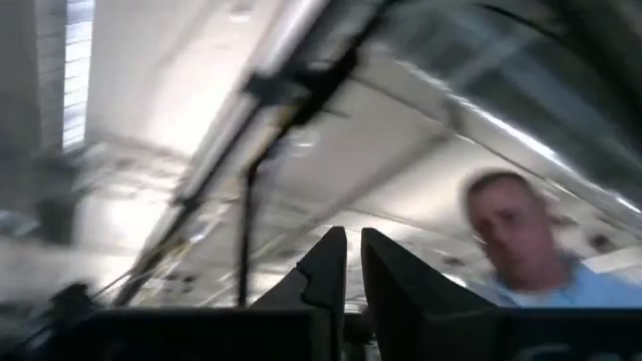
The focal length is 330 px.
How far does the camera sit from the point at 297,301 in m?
0.060

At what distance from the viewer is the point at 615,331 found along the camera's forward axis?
0.036 m

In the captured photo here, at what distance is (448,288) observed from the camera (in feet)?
0.213

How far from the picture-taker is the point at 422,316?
0.185ft

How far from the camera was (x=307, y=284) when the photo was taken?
0.217 feet

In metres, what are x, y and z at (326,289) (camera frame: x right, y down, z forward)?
(0.001, 0.021, 0.064)

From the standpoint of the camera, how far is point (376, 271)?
3.23 inches

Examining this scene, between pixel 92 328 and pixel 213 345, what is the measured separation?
0.043 feet

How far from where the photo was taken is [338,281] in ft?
0.226

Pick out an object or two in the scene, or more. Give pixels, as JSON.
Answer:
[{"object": "light blue shirt", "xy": [590, 291]}]

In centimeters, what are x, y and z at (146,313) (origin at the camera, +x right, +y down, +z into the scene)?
(-1.9, 1.4, 3.4)

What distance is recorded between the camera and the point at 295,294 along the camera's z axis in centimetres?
6.2
